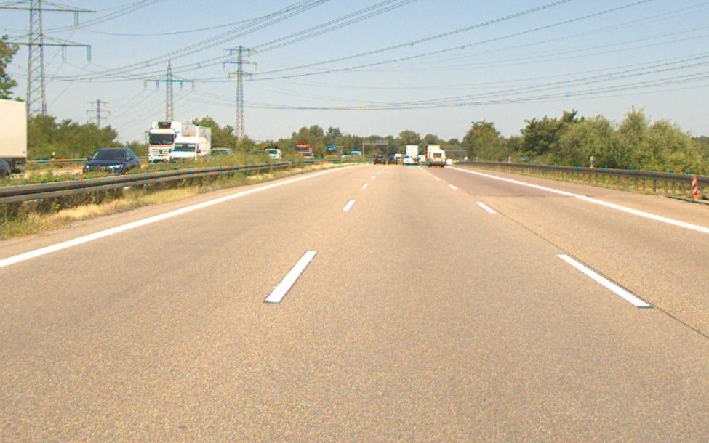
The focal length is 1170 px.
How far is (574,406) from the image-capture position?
23.2ft

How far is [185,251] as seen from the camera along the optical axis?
17.4 metres

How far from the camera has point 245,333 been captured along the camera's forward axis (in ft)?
32.3

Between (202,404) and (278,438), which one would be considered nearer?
(278,438)

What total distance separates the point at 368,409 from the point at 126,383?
1696 millimetres

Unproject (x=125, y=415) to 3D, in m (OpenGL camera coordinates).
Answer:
(-1.29, -1.04, -6.82)

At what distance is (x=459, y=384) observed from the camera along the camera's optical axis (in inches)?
307

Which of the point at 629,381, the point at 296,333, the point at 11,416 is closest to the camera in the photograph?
the point at 11,416

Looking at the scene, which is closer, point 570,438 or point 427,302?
point 570,438

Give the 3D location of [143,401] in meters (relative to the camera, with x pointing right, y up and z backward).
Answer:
(-1.25, -1.02, -7.20)

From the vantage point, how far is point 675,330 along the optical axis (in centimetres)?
997

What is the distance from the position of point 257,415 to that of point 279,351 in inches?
85.5

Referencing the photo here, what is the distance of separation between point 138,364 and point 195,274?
5.86 meters

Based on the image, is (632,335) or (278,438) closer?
(278,438)

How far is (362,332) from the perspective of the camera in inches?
389

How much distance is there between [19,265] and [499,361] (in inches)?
339

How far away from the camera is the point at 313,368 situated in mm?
8223

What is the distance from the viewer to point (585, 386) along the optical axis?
7622 millimetres

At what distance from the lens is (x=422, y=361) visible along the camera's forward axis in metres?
8.57

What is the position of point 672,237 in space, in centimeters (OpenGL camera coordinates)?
(560, -29, -2050)

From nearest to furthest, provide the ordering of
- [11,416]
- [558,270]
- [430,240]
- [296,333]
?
[11,416], [296,333], [558,270], [430,240]

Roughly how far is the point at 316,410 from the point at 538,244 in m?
12.5

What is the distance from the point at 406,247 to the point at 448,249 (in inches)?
28.9
